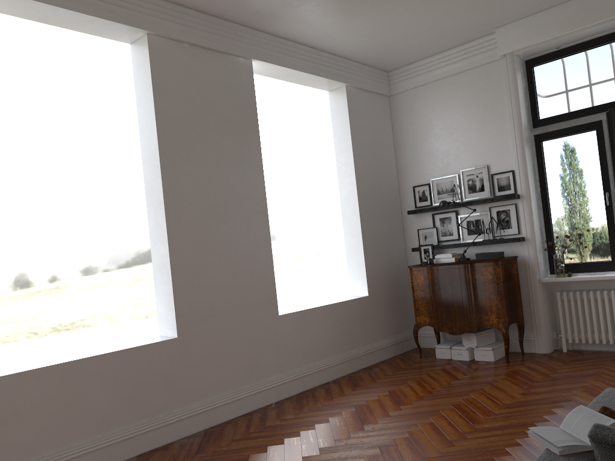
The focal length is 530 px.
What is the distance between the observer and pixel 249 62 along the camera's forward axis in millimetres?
5753

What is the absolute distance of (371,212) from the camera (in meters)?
7.15

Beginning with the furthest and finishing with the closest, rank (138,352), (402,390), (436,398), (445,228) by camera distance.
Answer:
(445,228), (402,390), (436,398), (138,352)

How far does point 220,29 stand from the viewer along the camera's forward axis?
5426 mm

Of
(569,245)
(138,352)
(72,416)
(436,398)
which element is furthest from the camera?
(569,245)

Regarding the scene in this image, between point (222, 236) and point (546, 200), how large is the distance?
13.3ft

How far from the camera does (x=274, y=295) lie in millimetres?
5703

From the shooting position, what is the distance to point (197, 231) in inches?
199

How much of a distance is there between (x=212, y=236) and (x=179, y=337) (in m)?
1.02

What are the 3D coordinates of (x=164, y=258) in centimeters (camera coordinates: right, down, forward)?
(-130, 15, 485)

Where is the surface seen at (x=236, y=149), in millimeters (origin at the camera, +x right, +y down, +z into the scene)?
(-735, -960, 5498)

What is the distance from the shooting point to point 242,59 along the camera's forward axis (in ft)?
18.6

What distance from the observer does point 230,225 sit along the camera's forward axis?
534cm

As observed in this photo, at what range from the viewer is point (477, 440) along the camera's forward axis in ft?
12.9

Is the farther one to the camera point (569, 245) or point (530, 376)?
point (569, 245)

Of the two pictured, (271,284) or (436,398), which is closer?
(436,398)

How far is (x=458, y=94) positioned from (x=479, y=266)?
2.35 m

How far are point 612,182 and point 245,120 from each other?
4222 mm

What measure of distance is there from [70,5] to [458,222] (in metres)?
5.09

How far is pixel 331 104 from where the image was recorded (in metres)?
7.16

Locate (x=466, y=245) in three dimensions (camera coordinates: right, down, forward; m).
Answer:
(2.05, 0.05, 6.87)

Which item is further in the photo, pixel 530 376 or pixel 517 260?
pixel 517 260

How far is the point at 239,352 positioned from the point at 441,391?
6.69 feet
